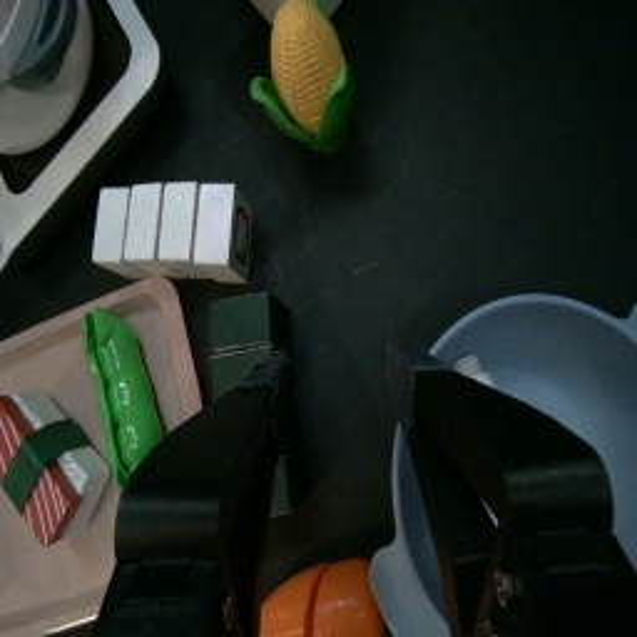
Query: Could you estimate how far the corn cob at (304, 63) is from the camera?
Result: From the look of it, the corn cob at (304, 63) is 187 mm from the camera.
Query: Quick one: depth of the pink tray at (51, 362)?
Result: The range from the camera to the pink tray at (51, 362) is 266 mm.
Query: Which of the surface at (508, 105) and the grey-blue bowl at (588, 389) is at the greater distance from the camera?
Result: Measured from the camera, the farther of the surface at (508, 105) and the grey-blue bowl at (588, 389) is the surface at (508, 105).
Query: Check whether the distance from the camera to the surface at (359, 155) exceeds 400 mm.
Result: Nope.
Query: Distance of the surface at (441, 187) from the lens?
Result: The camera is separated from the surface at (441, 187) by 219 mm.
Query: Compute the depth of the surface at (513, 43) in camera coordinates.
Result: In camera coordinates, the surface at (513, 43) has a depth of 221 mm.
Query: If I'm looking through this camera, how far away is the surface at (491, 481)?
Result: From the viewpoint of this photo, the surface at (491, 481) is 76 mm away.
